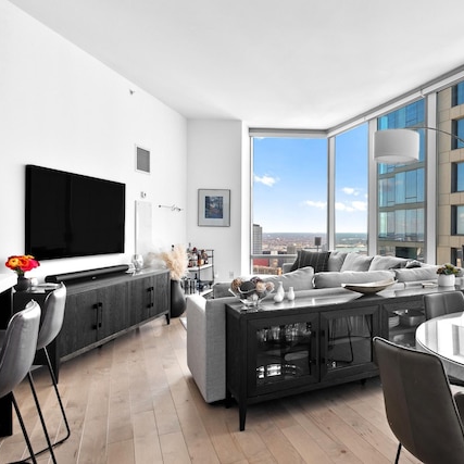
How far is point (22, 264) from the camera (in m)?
3.038
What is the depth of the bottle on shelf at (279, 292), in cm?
282.8
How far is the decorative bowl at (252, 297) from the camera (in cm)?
264.3
